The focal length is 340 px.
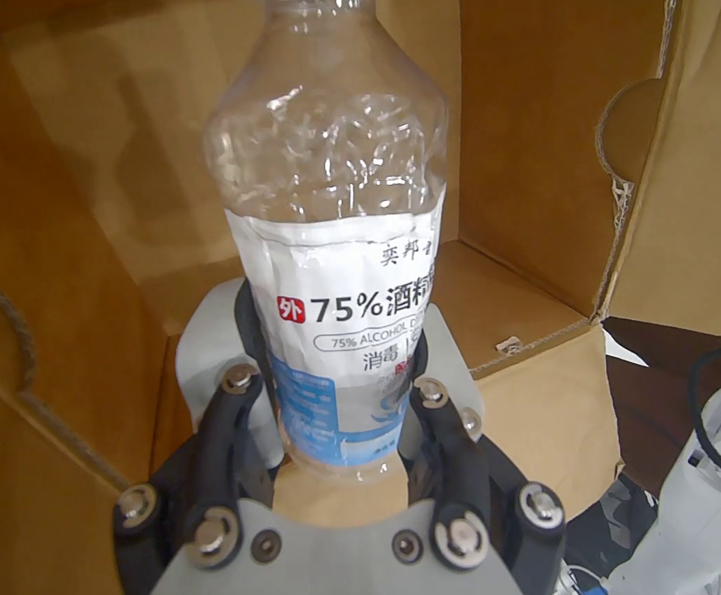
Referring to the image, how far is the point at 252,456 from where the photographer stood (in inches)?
3.25

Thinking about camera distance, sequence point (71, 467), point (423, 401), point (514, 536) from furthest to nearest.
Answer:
point (71, 467)
point (423, 401)
point (514, 536)

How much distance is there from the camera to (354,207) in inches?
2.83

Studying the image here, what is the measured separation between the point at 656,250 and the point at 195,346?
236 millimetres

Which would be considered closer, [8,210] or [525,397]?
[8,210]

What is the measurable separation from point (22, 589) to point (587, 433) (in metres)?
0.296

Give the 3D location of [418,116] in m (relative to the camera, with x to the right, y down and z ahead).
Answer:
(0.013, -0.039, 0.073)

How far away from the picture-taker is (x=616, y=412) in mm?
628

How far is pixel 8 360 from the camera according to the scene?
0.106 meters

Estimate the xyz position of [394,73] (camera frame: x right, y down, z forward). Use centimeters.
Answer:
(0.7, -4.8, 7.2)

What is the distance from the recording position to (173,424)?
0.205 metres

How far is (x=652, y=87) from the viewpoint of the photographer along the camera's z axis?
0.504 feet

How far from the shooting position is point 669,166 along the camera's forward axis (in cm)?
16.0

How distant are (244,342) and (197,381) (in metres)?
0.017

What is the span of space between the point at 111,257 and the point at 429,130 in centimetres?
23.9

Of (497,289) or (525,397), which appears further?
(497,289)

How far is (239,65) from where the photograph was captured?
20.8 centimetres

